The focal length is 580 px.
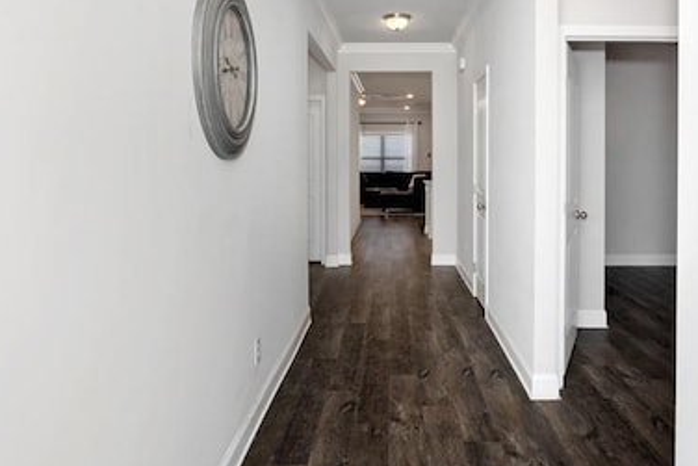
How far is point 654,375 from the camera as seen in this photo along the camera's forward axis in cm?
340

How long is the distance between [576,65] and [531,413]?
218cm

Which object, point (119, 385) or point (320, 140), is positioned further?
point (320, 140)

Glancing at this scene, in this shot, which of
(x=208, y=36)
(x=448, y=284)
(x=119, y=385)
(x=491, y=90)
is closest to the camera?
(x=119, y=385)

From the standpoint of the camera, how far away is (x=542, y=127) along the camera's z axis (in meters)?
2.90

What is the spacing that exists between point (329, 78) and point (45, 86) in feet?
18.3

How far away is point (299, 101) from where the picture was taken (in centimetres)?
383

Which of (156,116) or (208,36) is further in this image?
(208,36)

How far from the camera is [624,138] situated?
20.6 feet

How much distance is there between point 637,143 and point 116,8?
621cm

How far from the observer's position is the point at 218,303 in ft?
7.14

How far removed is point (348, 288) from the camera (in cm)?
557

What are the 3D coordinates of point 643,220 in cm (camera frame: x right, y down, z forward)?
(328, -16, 640)

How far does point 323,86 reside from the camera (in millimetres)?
6424

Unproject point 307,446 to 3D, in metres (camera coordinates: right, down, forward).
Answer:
(-0.18, 0.91, 2.64)

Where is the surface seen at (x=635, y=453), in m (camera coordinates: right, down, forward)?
(1.22, 0.93, 2.56)

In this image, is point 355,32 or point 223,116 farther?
point 355,32

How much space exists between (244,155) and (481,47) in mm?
2886

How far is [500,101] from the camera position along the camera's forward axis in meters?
3.86

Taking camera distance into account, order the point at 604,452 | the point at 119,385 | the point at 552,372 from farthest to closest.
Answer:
the point at 552,372
the point at 604,452
the point at 119,385

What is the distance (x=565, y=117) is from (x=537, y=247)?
0.69 m

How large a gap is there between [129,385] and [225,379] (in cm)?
82

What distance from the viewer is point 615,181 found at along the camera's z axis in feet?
20.9
